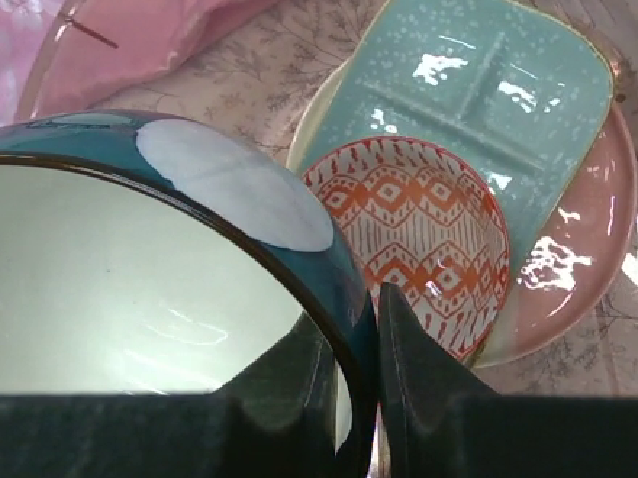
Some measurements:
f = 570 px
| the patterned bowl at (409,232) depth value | 31.3 cm |
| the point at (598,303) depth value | 30.7 cm |
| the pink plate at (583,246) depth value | 31.2 cm |
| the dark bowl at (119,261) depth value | 15.9 cm |
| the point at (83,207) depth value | 14.7 cm |
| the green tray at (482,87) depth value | 30.3 cm |
